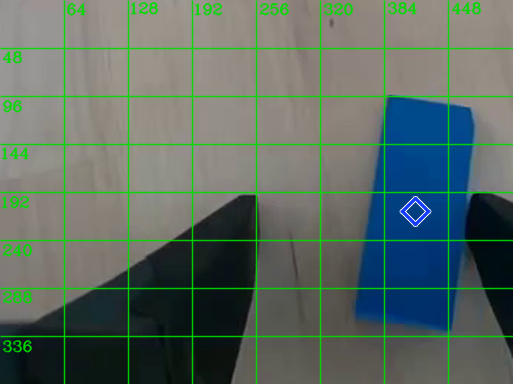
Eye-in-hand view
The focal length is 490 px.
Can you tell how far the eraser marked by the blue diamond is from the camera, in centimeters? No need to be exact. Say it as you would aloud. Ten centimetres
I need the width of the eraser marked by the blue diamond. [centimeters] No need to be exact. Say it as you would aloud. Two centimetres
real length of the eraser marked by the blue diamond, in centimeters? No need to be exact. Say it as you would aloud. Five centimetres
